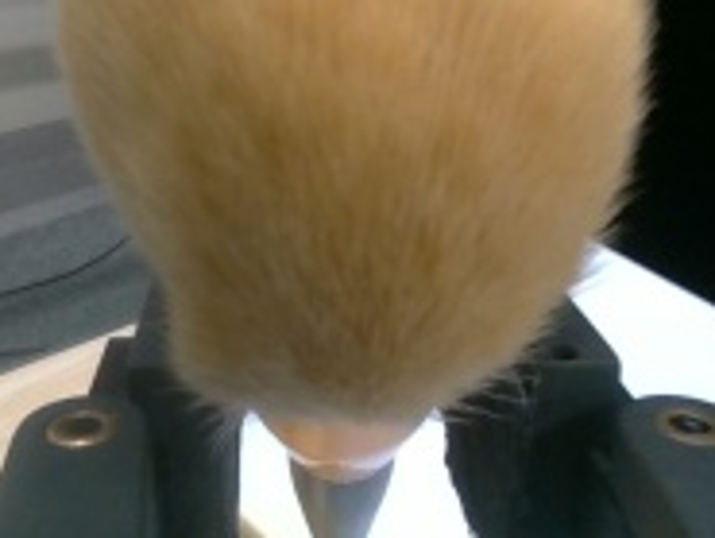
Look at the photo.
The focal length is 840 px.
From the camera's point of view, is the spot at (662, 361) more than 37 inches away?
1: No 2: Yes
Answer:
1: No
In this picture, how far from the camera is the spot at (550, 458)?
1: 7 inches 2: 3 inches
Answer:
2: 3 inches
Is the spot at (647, 431) nearer to the point the photo was taken from than the spot at (9, 29)?
1: No 2: Yes
Answer:
2: Yes
If you measured straight from the spot at (647, 431) to the spot at (662, 361) with a ruler, what would you get?
1: 7 inches 2: 4 inches 3: 21 inches 4: 12 inches
Answer:
3: 21 inches
Please report the distance between the lens and the spot at (600, 296).
1: 6 inches 2: 50 inches 3: 25 inches 4: 13 inches
Answer:
3: 25 inches
Which of the spot at (519, 481) and the spot at (9, 346) is at the front, depth-wise?
1: the spot at (519, 481) 2: the spot at (9, 346)
Answer:
1: the spot at (519, 481)
The spot at (9, 29) to the spot at (550, 458), how far?
1: 24 inches 2: 38 inches 3: 61 inches
Answer:
3: 61 inches
